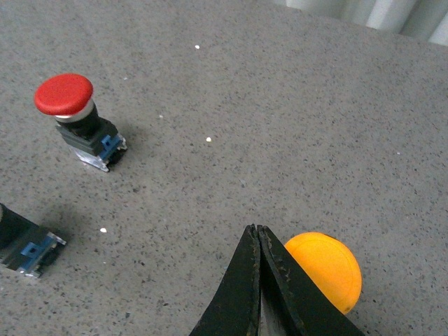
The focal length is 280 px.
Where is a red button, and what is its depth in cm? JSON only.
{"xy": [64, 94], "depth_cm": 18.8}
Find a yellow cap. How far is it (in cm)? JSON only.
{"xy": [327, 260], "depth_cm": 12.8}
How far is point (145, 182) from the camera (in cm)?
23.6
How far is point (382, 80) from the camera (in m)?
0.307
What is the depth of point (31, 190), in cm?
23.0
